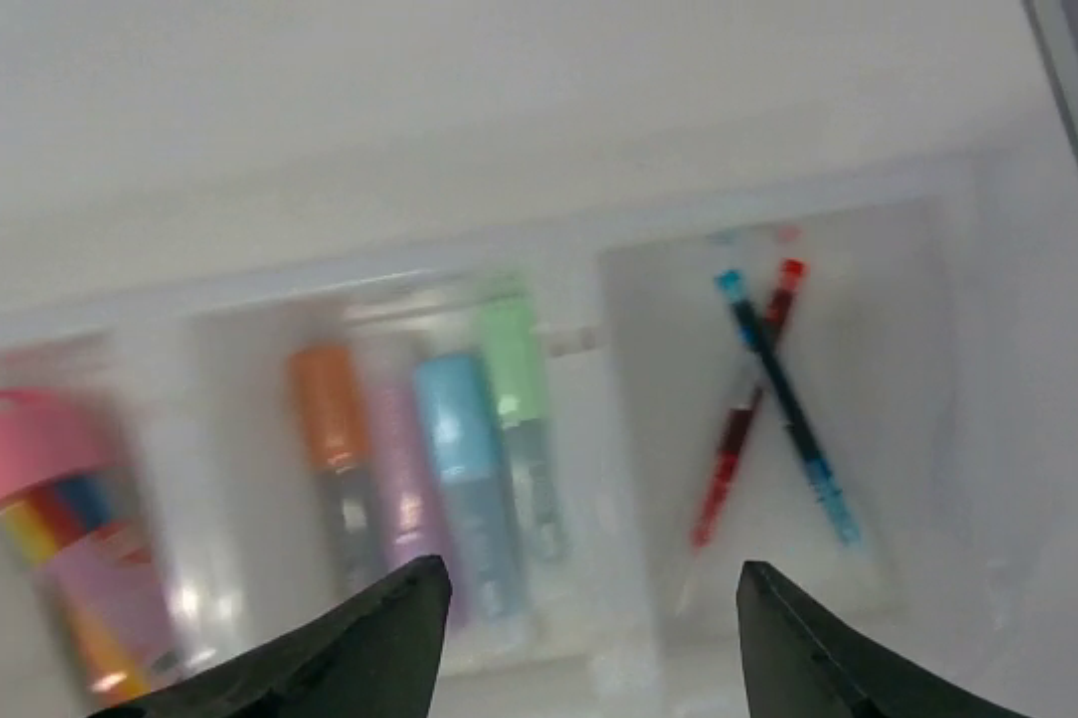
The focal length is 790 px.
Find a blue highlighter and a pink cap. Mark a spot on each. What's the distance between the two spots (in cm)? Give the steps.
Blue highlighter: pixel (455, 413), depth ≈ 29.1 cm
Pink cap: pixel (23, 437), depth ≈ 27.3 cm
Gap across the image ≈ 14.8 cm
Depth gap = 29.1 - 27.3 = 1.8 cm
Total distance = √(gap across the image² + depth gap²) = √(14.8² + 1.8²) = 14.9 cm
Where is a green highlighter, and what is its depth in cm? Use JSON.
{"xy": [505, 320], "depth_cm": 29.0}
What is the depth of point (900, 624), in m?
0.315
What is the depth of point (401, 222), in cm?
30.2
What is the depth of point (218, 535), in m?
0.237
